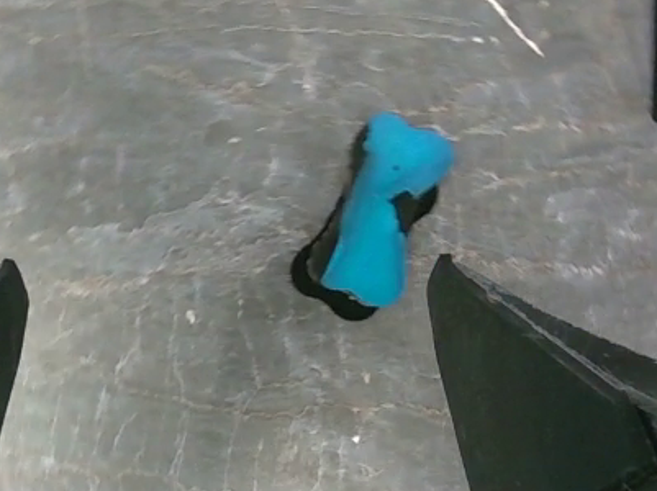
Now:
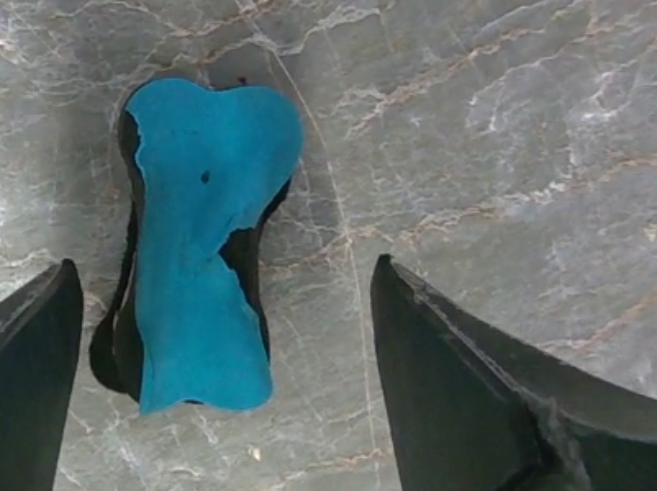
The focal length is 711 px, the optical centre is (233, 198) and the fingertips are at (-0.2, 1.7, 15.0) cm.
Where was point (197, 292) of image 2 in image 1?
[376, 224]
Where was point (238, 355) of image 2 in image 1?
[386, 267]
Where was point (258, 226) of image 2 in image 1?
[414, 210]
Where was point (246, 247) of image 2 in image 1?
[407, 213]
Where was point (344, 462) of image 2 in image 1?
[421, 410]
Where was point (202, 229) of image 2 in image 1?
[386, 193]
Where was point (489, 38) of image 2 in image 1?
[564, 167]
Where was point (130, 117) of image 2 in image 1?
[365, 127]
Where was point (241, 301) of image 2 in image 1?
[398, 237]
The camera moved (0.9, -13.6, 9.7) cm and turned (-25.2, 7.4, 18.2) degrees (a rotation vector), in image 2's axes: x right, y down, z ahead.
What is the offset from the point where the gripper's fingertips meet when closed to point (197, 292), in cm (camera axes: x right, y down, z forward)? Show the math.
Match in image 1: (376, 224)
Lens distortion: small
Without the rotation = (376, 224) rotated by (25.2, -7.4, -18.2) degrees = (240, -134)
Disparity in y = -134 − 292 = -426 px
Pixels from centre = -134 − 198 = -332 px
Depth = (focal length × move down − pixels from centre × move ahead) / disparity = (711 × (-13.6) − (-332) × 9.7) / (-426) = (-9669.6 − (-3220.4)) / (-426) = -6449.2 / (-426) = 15.1 cm
Right of the camera = (x − centre x) × depth / focal length = (197 − 233) × 15.1 / 711 = -0.8 cm
Down from the camera = (y − centre y) × depth / focal length = (292 − 198) × 15.1 / 711 = 2.0 cm
Offset = (right, down, depth) − fingertips = (-0.8, 2.0, 15.1) − (-0.2, 1.7, 15.0) = (-0.6, 0.3, 0.1) cm
Would closing now pinch that exact spot? yes
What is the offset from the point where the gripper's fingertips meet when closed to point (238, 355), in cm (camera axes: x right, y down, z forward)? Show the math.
Match in image 1: (386, 267)
Lens distortion: small
Without the rotation = (386, 267) rotated by (25.2, -7.4, -18.2) degrees = (262, -90)
Disparity in y = -90 − 355 = -445 px
Pixels from centre = -90 − 198 = -288 px
Depth = (focal length × move down − pixels from centre × move ahead) / disparity = (711 × (-13.6) − (-288) × 9.7) / (-445) = (-9669.6 − (-2793.6)) / (-445) = -6876 / (-445) = 15.5 cm
Right of the camera = (x − centre x) × depth / focal length = (238 − 233) × 15.5 / 711 = 0.1 cm
Down from the camera = (y − centre y) × depth / focal length = (355 − 198) × 15.5 / 711 = 3.4 cm
Offset = (right, down, depth) − fingertips = (0.1, 3.4, 15.5) − (-0.2, 1.7, 15.0) = (0.3, 1.7, 0.5) cm
Would closing now pinch that exact spot? maybe
